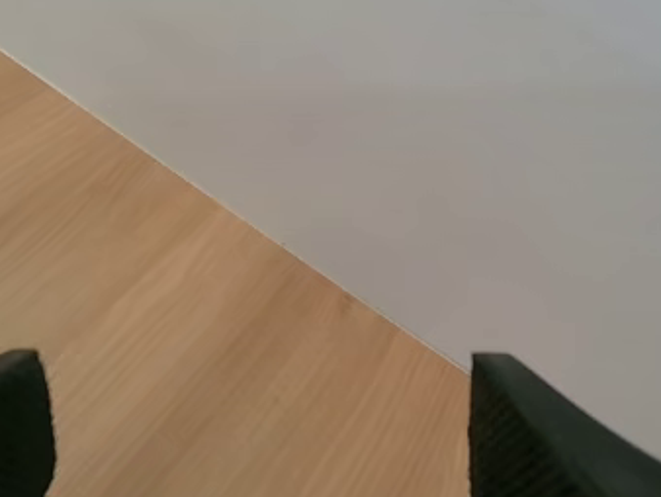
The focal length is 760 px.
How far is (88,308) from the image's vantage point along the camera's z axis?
1.845 feet

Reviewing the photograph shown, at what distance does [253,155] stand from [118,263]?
13.3cm

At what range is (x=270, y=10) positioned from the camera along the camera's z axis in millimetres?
494

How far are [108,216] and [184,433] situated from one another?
0.624 feet

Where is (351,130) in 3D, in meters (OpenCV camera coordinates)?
(0.015, -0.083, 0.526)

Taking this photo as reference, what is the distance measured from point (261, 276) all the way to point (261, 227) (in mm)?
47

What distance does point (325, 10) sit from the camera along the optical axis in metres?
0.472

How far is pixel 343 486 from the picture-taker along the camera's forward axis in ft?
1.779

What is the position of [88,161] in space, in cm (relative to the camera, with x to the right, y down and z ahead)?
(-20.4, -7.4, 64.0)

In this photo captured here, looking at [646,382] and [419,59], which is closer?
[419,59]

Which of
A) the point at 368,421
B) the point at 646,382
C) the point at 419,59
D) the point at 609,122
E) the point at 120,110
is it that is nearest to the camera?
the point at 609,122

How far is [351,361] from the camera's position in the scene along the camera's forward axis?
0.603 meters

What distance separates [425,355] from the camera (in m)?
0.628

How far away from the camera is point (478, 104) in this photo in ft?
1.509

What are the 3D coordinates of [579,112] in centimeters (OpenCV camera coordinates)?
(14.4, -7.9, 42.8)

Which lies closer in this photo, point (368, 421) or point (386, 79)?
point (386, 79)

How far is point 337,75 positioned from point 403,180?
89mm

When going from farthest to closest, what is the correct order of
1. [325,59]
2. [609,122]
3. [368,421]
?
1. [368,421]
2. [325,59]
3. [609,122]

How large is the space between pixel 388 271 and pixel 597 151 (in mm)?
209

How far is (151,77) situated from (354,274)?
22.8 centimetres

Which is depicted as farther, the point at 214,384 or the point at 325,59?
the point at 214,384

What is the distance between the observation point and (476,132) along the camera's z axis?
1.554 ft

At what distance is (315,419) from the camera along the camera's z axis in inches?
22.25
